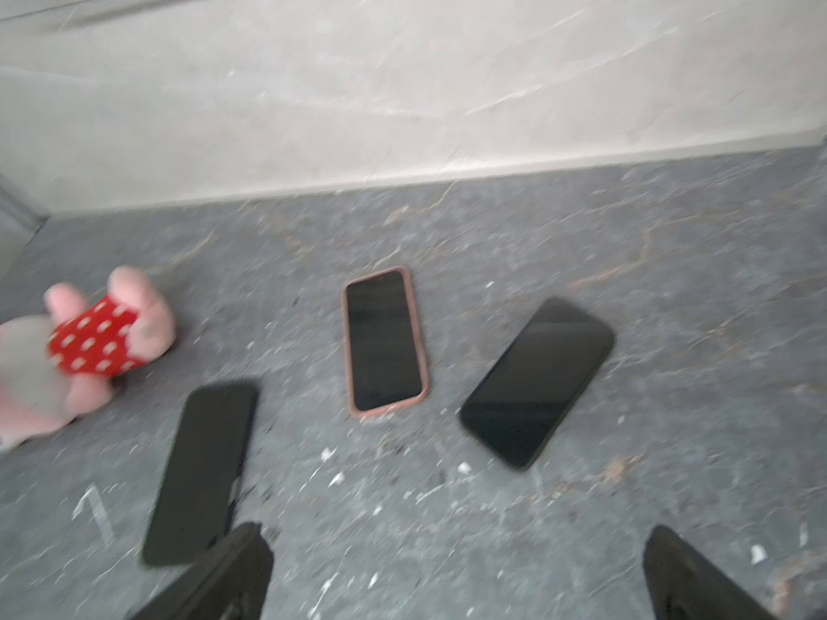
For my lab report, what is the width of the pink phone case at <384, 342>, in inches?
About 3.1 inches, judging by the image.
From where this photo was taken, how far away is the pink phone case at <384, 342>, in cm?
Around 38.5 centimeters.
